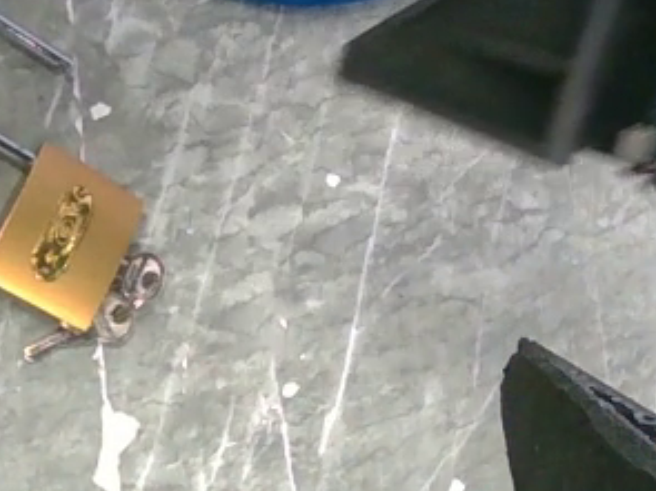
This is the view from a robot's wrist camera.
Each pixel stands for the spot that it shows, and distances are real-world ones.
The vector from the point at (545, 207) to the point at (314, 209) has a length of 6 in.
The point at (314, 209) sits 17 in from the camera.
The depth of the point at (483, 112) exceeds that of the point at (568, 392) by 6 in.
